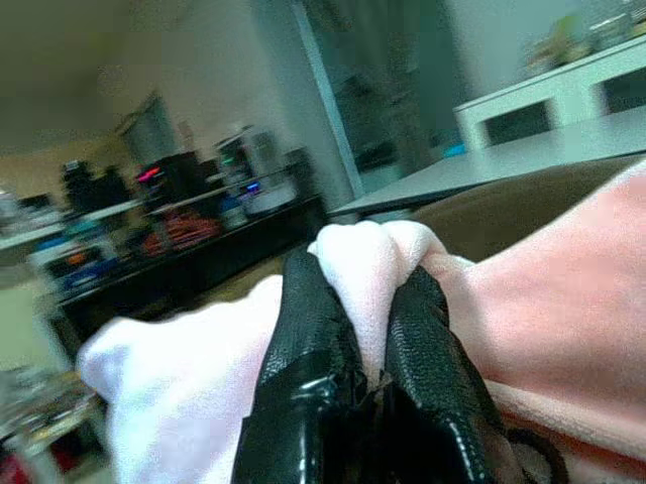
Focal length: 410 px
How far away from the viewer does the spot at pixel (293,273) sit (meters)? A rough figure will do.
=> 0.08 m
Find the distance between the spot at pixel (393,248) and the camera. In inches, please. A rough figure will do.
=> 3 in
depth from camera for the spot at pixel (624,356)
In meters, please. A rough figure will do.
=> 0.08 m
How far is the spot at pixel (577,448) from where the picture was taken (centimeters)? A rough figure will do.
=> 8 cm
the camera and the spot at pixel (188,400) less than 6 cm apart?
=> no
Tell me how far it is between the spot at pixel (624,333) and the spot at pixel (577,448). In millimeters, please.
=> 24 mm
